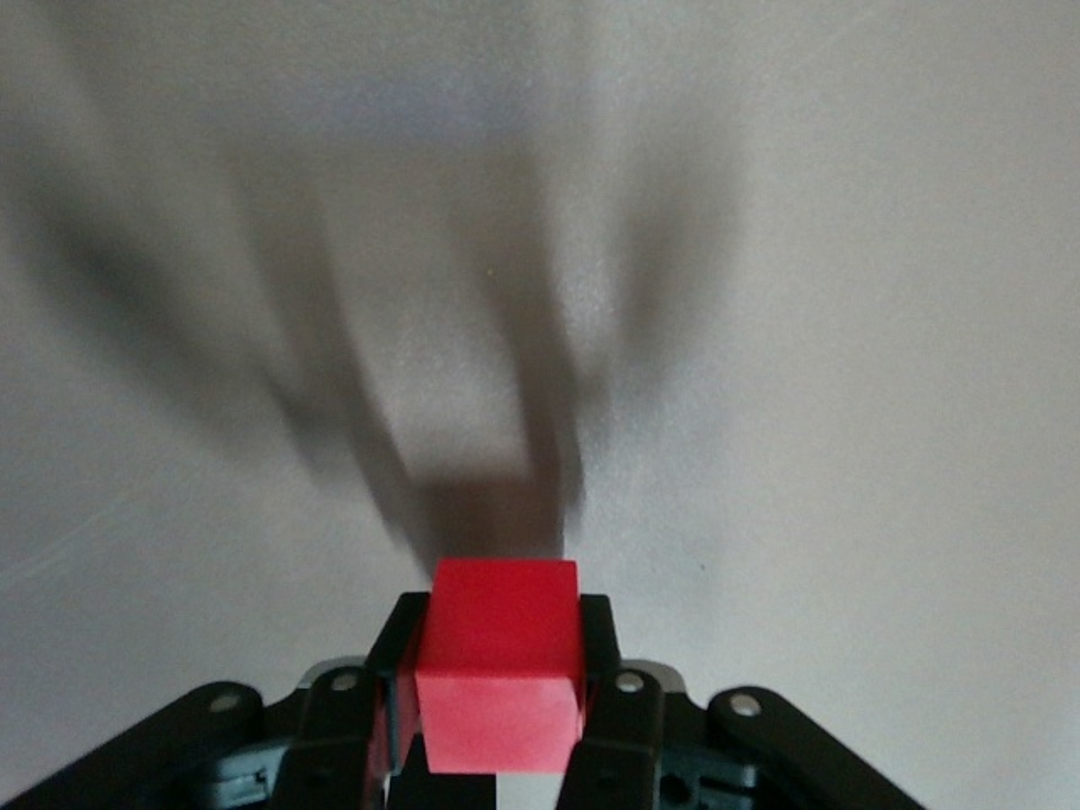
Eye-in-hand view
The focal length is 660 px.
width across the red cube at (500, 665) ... 3.3 cm
